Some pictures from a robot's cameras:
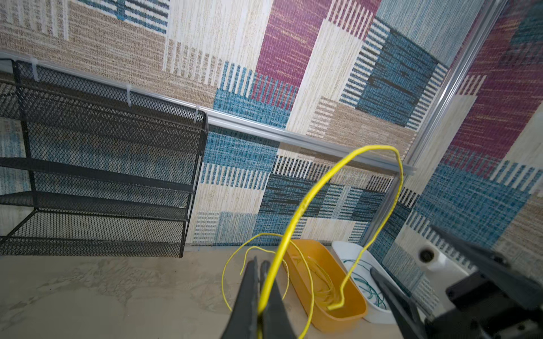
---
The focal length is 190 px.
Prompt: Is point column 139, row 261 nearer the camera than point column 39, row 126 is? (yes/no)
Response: No

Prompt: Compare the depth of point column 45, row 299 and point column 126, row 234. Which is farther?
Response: point column 126, row 234

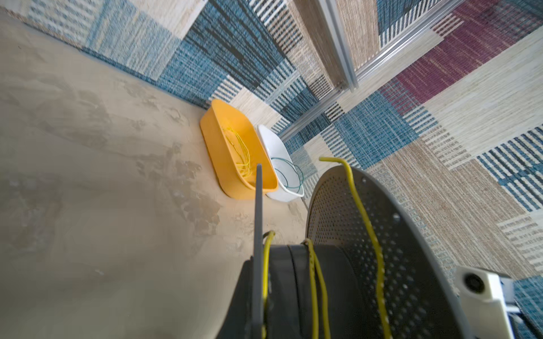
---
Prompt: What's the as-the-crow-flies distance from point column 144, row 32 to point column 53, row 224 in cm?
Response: 34.7

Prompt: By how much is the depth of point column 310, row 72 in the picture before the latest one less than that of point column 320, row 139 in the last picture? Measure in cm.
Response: 29.3

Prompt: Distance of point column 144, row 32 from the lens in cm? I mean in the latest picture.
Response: 36.7

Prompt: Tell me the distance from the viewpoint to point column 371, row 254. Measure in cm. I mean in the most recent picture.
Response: 10.3

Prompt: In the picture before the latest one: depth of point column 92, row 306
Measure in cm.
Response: 37.5

